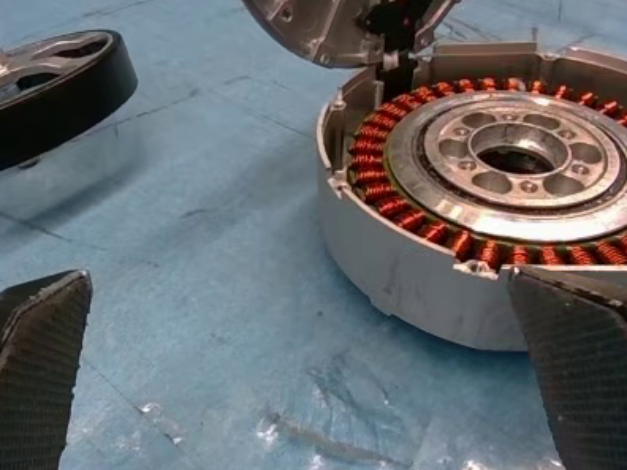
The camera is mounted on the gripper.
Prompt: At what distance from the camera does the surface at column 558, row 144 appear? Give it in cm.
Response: Close to 15.3 cm.

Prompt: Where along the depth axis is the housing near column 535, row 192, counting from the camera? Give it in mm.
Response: About 140 mm from the camera.

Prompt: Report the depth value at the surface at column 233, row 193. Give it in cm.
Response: 18.4 cm, roughly.

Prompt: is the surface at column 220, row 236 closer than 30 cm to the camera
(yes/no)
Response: Yes

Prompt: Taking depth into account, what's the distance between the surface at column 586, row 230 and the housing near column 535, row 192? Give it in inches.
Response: Best guess: 0.5 in.

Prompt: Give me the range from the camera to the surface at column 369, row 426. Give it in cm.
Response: About 13.0 cm from the camera.

